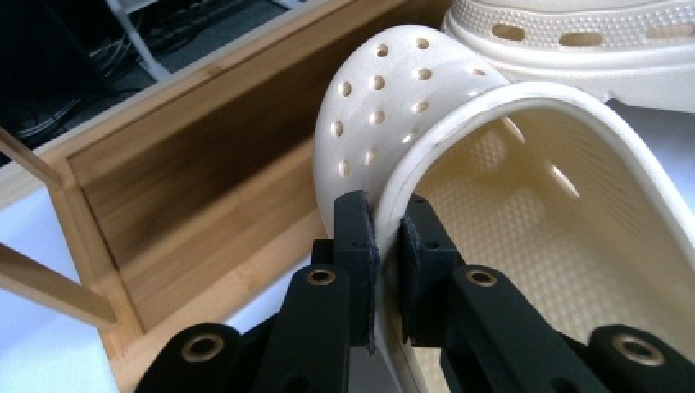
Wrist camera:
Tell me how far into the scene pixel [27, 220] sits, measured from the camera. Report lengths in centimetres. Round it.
26 centimetres

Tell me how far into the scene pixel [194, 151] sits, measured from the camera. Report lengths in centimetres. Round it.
28 centimetres

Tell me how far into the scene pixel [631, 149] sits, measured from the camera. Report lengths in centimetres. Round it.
10 centimetres

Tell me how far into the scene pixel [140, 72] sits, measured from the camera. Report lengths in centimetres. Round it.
176 centimetres

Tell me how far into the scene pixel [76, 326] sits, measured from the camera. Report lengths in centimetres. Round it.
21 centimetres

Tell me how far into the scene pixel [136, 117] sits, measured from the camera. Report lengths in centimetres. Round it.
31 centimetres

